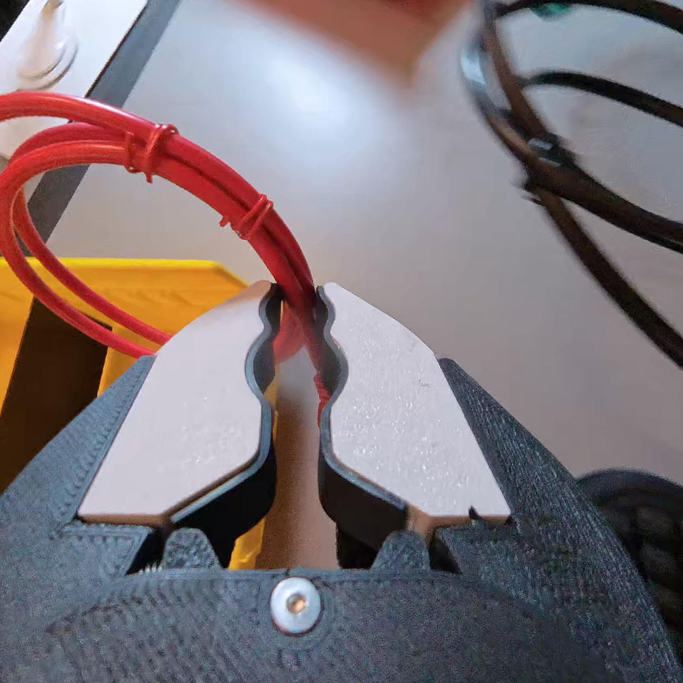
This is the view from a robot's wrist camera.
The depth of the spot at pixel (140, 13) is 15.3in.
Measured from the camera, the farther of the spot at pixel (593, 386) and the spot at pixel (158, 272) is the spot at pixel (593, 386).
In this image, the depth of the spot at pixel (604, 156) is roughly 11.1in.
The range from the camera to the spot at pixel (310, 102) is 13.1in.
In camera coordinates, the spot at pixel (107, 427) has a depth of 2.9in.
